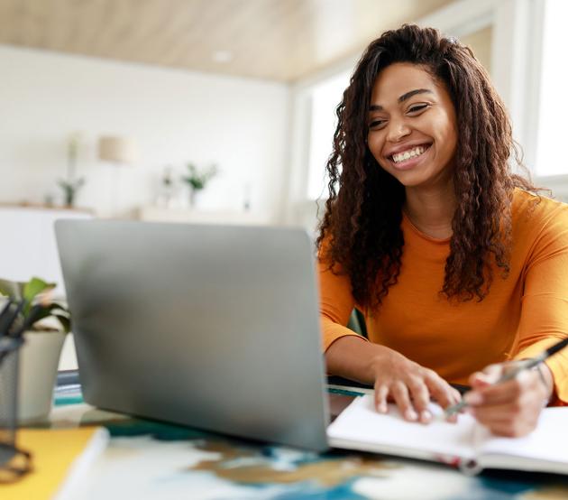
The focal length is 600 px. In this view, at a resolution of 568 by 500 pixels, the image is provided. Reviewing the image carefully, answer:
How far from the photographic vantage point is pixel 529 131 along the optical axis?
3850mm

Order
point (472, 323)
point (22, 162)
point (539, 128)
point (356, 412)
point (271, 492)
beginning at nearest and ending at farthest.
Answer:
point (271, 492) → point (356, 412) → point (472, 323) → point (539, 128) → point (22, 162)

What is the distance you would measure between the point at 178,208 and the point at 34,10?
2.28m

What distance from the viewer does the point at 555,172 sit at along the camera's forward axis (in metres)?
3.74

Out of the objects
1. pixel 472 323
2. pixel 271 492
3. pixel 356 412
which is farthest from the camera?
pixel 472 323

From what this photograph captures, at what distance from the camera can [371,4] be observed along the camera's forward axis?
180 inches

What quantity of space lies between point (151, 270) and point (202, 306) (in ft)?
0.24

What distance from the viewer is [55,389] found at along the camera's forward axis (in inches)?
28.3

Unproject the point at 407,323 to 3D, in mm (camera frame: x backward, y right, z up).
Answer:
(-1245, 255, -152)

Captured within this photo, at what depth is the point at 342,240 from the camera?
1299 mm

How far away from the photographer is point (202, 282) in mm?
600

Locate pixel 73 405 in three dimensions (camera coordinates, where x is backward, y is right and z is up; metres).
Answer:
(-0.74, -0.26, -0.19)

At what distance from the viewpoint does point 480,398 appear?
59 cm

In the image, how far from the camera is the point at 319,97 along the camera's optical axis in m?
6.70

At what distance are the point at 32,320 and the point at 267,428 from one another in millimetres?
263

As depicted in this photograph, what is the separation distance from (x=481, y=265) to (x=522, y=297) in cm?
10

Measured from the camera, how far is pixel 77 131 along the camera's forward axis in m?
6.24

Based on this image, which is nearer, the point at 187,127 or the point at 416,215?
the point at 416,215

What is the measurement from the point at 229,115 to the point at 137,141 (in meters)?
1.08

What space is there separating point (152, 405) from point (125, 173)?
19.9ft

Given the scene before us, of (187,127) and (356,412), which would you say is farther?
(187,127)

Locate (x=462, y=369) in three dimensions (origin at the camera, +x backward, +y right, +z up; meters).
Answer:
(-1.22, 0.36, -0.24)

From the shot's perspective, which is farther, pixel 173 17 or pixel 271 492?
pixel 173 17
